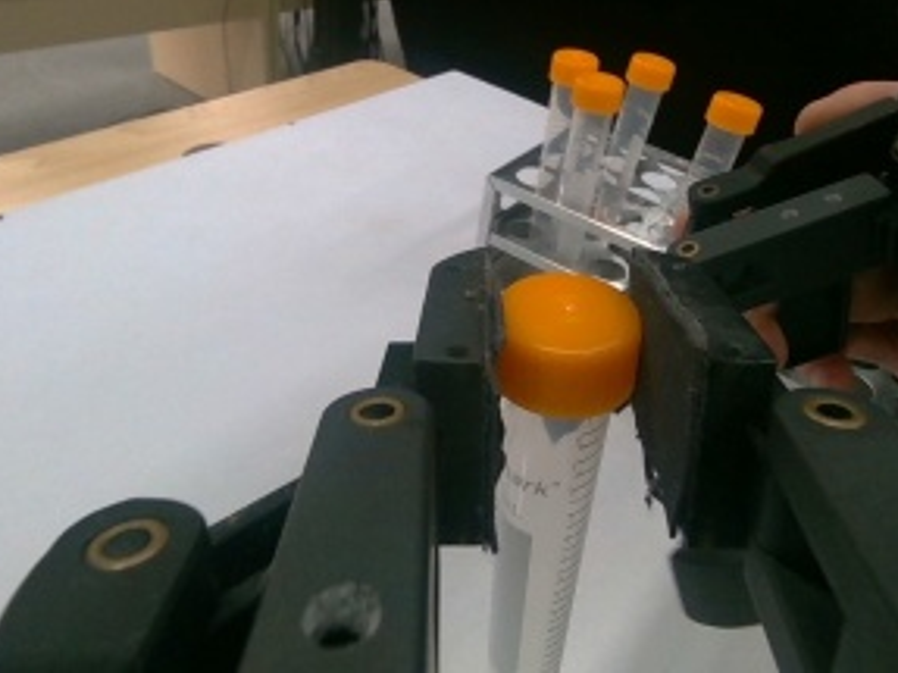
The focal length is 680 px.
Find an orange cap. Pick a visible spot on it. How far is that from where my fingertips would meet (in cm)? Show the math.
Where the fingertips would meet: pixel (551, 309), depth ≈ 11.2 cm
Orange cap: pixel (571, 345), depth ≈ 8.3 cm
Forward = object depth - fingertip depth = 8.3 - 11.2 = -2.9 cm
Right of the fingertips ≈ 0.0 cm
Down from the fingertips ≈ 0.4 cm
Distance = √(forward² + right² + down²) = √((-2.9)² + 0.0² + 0.4²) = 2.9 cm
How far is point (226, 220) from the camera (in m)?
0.387
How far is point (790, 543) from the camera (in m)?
0.072
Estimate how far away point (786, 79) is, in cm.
101.5
